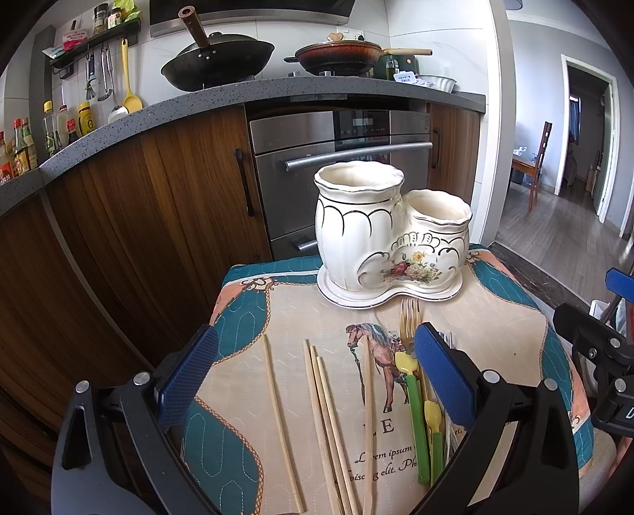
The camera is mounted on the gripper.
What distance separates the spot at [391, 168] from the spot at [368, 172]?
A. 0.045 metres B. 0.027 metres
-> B.
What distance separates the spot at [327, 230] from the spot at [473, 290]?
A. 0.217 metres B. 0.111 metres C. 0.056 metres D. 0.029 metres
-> A.
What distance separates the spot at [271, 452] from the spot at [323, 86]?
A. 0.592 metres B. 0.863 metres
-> A.
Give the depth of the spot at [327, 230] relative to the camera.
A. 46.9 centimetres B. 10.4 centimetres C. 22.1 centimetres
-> C.
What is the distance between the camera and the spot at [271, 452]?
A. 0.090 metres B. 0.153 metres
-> B.
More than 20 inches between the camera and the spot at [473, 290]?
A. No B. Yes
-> A.
